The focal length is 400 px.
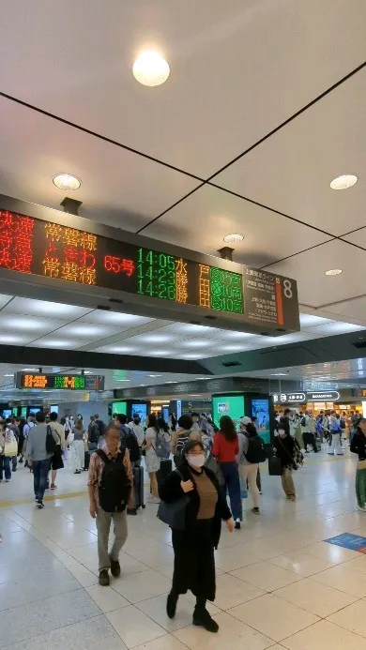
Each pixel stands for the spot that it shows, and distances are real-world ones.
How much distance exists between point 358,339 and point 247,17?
27.6 ft

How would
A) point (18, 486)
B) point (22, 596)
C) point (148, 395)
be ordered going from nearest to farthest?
point (22, 596) → point (18, 486) → point (148, 395)

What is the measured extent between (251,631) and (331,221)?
343 cm

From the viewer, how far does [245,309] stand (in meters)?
3.75

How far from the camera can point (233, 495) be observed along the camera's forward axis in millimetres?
5809

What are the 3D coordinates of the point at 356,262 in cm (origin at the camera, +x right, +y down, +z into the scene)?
(204, -74, 476)

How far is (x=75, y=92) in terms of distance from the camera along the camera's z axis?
2.11 metres

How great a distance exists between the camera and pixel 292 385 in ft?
58.4

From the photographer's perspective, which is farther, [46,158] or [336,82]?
[46,158]

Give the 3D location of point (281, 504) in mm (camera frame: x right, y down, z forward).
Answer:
(1785, 3263, 7363)

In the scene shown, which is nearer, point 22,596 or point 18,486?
point 22,596

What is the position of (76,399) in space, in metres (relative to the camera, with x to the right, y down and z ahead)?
(-7.31, 5.09, 27.77)

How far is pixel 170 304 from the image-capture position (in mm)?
3273

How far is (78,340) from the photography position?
29.7ft

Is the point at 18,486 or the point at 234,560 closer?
the point at 234,560

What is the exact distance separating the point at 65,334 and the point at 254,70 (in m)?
6.96

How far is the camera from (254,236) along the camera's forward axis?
13.0 ft

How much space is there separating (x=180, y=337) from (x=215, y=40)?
23.7 feet

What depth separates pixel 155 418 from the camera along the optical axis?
7828mm

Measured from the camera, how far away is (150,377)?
15531 mm

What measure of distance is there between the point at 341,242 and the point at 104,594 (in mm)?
4105

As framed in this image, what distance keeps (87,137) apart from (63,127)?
0.15 metres

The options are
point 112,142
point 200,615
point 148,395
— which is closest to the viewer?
point 112,142
